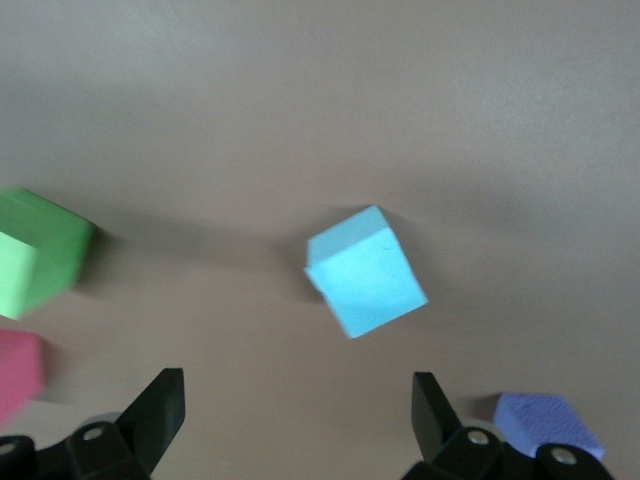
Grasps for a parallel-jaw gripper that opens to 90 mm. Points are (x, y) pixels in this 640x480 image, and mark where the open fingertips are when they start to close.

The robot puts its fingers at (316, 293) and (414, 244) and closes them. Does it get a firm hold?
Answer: Yes

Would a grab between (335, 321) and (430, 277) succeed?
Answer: Yes

